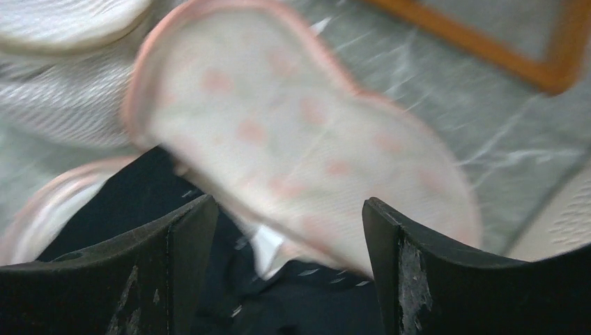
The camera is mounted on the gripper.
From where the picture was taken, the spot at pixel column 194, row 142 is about 22.4 cm away.
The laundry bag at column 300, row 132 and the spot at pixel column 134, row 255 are 19.1 cm apart.
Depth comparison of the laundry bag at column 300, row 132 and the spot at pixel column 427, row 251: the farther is the laundry bag at column 300, row 132.
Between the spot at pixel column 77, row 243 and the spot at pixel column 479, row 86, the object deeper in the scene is the spot at pixel column 479, row 86.
